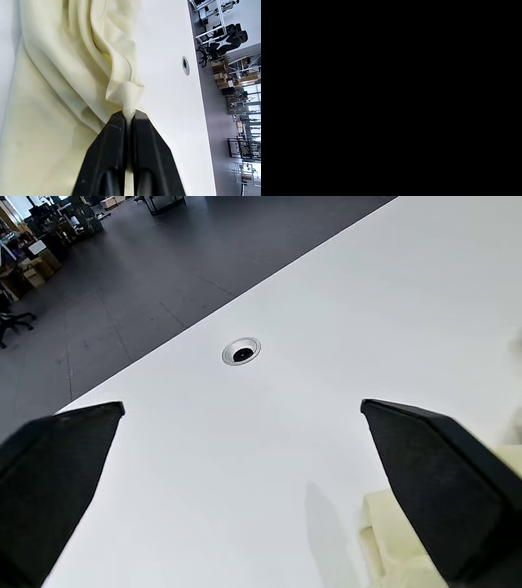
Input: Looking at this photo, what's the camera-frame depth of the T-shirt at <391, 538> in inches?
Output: 7.0 in
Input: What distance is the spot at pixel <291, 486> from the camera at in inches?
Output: 8.9 in
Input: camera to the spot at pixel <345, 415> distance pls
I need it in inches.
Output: 10.1 in
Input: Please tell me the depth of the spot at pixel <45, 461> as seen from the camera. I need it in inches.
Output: 2.4 in
